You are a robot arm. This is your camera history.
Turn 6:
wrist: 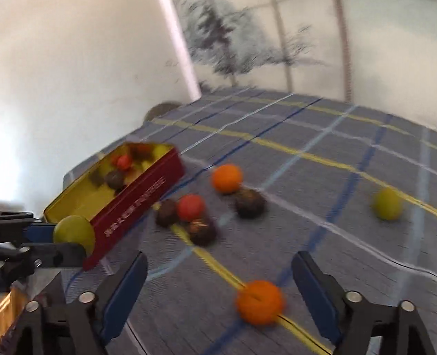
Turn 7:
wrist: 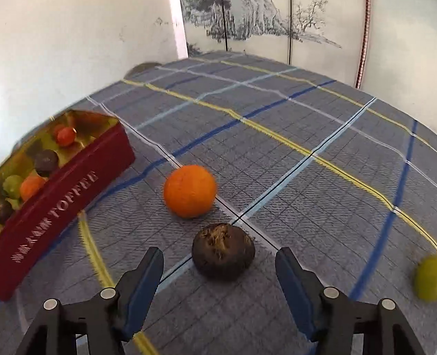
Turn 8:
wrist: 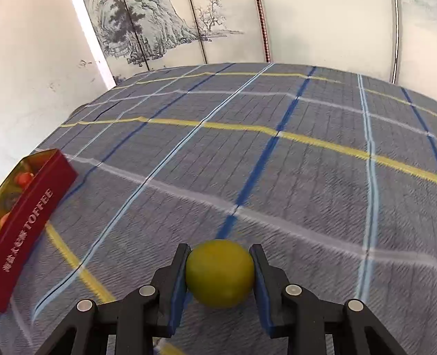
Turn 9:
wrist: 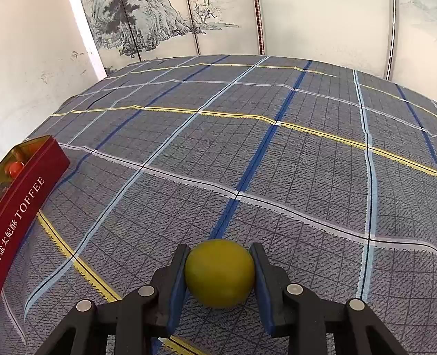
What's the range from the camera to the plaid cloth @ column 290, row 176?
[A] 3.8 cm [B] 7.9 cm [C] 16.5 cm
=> C
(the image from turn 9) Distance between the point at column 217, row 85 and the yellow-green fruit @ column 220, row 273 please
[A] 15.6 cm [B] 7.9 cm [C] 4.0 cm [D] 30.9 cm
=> D
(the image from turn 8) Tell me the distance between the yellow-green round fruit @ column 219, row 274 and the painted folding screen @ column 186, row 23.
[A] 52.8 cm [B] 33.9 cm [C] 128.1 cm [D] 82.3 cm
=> C
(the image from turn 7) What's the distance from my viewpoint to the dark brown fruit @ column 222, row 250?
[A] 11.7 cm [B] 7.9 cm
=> A
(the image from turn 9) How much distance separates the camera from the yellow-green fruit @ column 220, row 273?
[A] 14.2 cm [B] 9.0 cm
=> B
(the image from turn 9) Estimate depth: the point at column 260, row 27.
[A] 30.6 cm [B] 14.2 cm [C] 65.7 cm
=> C
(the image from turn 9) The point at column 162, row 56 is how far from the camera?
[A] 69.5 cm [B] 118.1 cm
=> B
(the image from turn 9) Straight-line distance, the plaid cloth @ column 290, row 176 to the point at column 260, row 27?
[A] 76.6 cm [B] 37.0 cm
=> A
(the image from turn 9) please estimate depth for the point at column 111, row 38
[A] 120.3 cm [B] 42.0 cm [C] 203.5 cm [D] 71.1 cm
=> A
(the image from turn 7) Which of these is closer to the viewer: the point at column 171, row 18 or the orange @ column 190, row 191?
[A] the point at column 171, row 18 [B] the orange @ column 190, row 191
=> B
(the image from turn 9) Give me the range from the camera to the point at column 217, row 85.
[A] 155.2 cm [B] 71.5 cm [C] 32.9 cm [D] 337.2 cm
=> C
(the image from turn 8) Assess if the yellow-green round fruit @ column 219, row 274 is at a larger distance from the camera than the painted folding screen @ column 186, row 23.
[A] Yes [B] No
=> B
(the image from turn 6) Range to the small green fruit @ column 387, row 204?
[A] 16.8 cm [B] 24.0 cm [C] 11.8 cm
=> A
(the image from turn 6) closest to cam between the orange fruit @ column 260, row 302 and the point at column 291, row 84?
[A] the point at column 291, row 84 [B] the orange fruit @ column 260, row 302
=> B
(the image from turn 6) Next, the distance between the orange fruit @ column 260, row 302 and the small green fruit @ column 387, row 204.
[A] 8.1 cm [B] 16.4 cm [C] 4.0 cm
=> B
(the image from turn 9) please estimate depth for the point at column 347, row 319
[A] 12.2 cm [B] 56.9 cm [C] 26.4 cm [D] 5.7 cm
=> D
